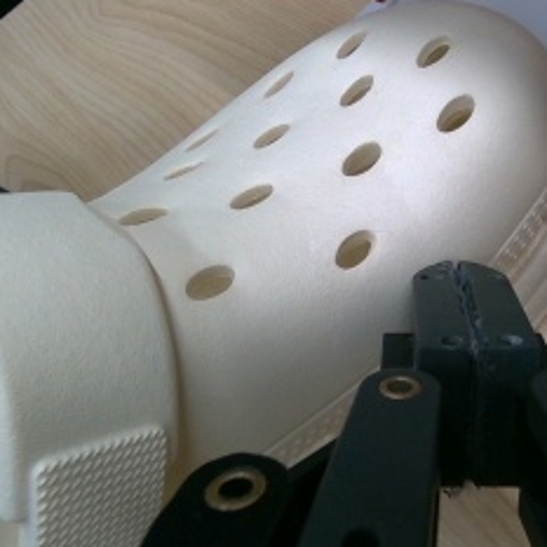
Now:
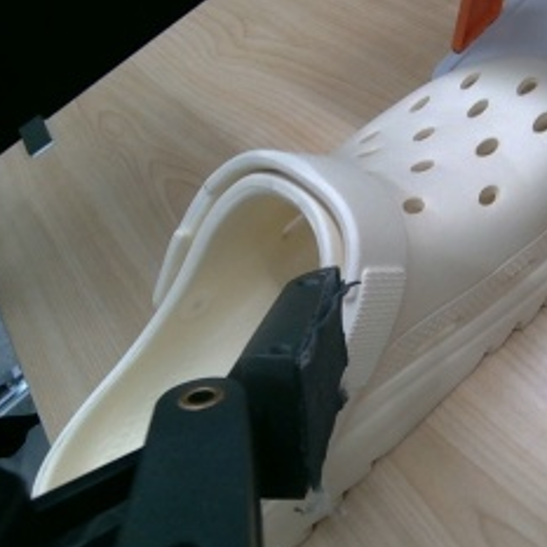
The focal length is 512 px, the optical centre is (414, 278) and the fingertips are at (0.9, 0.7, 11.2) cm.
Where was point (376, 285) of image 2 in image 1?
[79, 482]
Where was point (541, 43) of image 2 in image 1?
out of view
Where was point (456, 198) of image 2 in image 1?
[295, 258]
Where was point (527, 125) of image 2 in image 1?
[428, 119]
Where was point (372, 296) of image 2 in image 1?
[70, 505]
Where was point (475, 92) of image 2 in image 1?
[356, 64]
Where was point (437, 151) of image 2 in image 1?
[283, 167]
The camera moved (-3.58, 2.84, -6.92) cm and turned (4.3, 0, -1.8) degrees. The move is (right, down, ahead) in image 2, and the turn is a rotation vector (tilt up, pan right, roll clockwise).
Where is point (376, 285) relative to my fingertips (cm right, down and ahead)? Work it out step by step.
Same point in image 1: (79, 482)
Lens distortion: small
Without the rotation = (79, 482) rotated by (-4.3, 0, 1.8) degrees = (61, 517)
Disparity in x = 61 - 376 = -315 px
Pixels from centre = 61 - 414 = -353 px
Depth = (focal length * move right - pixels from centre * move ahead) / disparity = (512 * (-3.58) - (-353) * (-6.92)) / (-315) = (-1832.96 - 2442.76) / (-315) = -4275.72 / (-315) = 13.6 cm
Right of the camera = (x - centre x) * depth / focal length = (376 - 414) * 13.6 / 512 = -1.0 cm
Down from the camera = (y - centre y) * depth / focal length = (285 - 278) * 13.6 / 512 = 0.2 cm
Offset = (right, down, depth) - fingertips = (-1.0, 0.2, 13.6) - (0.9, 0.7, 11.2) = (-1.9, -0.5, 2.4) cm
Would the fingertips close on that exact spot? no
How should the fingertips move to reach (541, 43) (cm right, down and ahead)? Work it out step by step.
Same point in image 1: out of view, so can't triangulate
Depth ≈ 28.3 cm
Right of the camera = (x - centre x) * depth / focal length = (541 - 414) * 28.3 / 512 = 7.0 cm
Down from the camera = (y - centre y) * depth / focal length = (43 - 278) * 28.3 / 512 = -13.0 cm
Offset = (right, down, depth) - fingertips = (7.0, -13.0, 28.3) - (0.9, 0.7, 11.2) = (6.1, -13.7, 17.1) cm
Would the fingertips close on that exact spot? no
